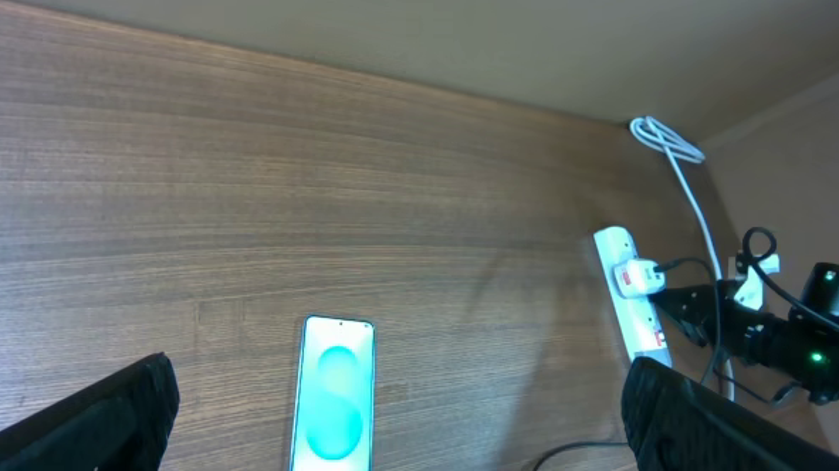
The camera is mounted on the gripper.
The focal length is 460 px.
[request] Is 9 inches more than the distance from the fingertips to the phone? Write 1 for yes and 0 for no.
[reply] 0
